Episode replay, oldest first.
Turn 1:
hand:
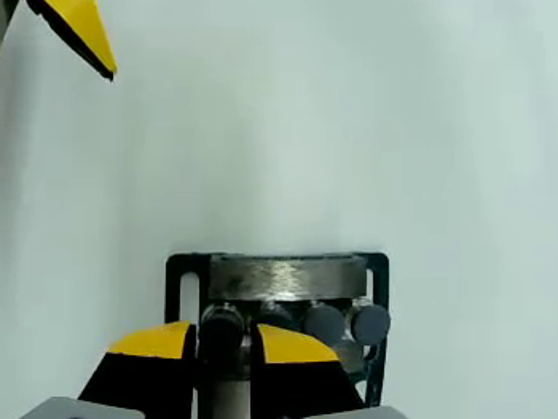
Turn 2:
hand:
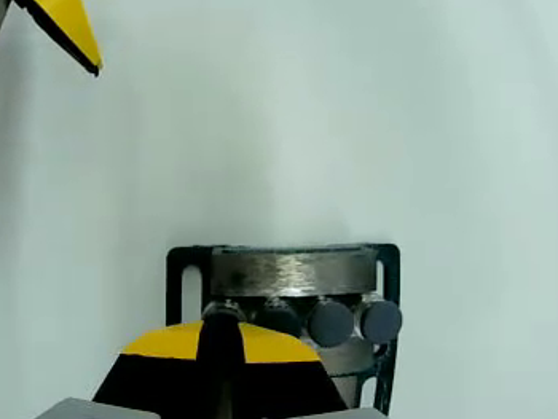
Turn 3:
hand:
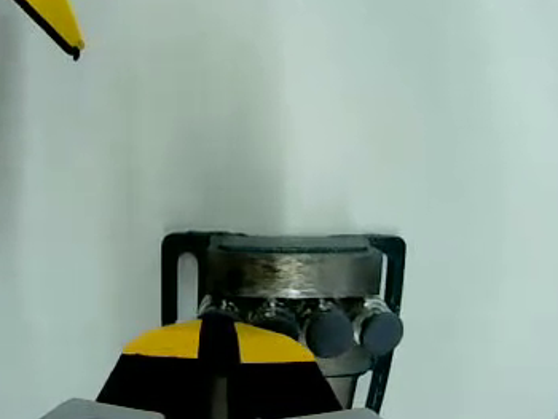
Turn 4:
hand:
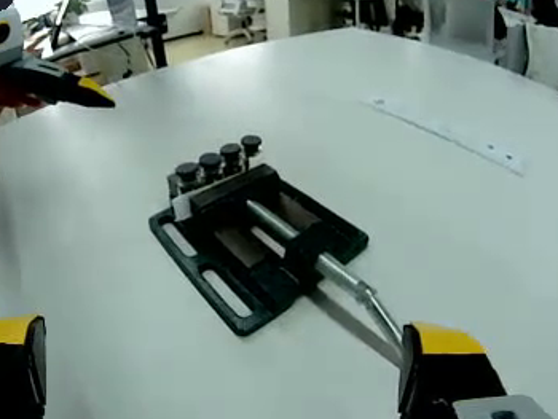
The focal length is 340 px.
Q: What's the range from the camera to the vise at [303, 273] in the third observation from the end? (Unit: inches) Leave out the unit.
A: 6.1
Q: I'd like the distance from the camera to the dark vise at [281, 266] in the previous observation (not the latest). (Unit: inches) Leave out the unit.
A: 5.8
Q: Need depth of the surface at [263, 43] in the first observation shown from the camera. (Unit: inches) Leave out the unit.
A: 9.0
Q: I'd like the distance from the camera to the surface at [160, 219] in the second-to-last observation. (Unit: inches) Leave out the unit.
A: 7.2
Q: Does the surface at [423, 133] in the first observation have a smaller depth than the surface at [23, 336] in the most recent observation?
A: nope
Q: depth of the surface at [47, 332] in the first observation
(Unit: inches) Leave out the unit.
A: 7.2
